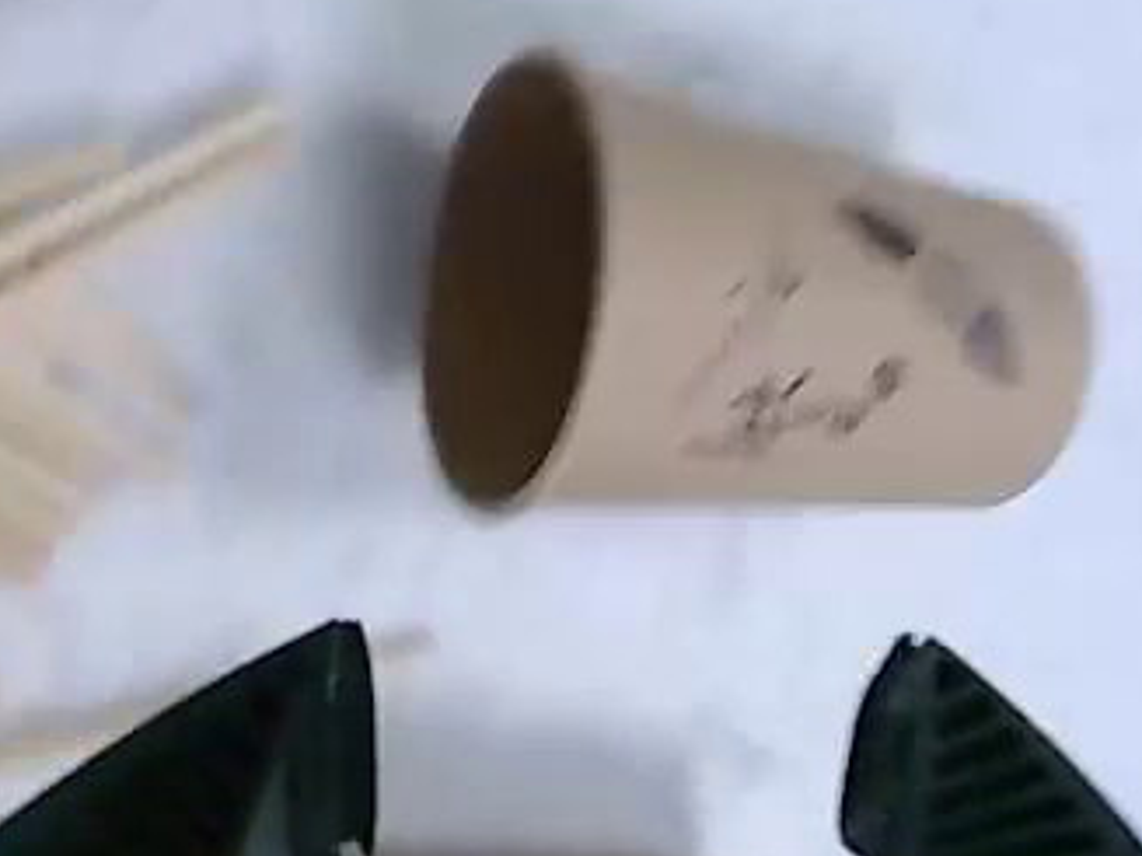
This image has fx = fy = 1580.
real length of the paper cup seen at <696, 309>? Reply in plain English.
Answer: At full length, the paper cup seen at <696, 309> measures close to 9.9 cm.
Can I get the width of the paper cup seen at <696, 309>? Reply in plain English.
Answer: The paper cup seen at <696, 309> has a width of 5.2 cm.
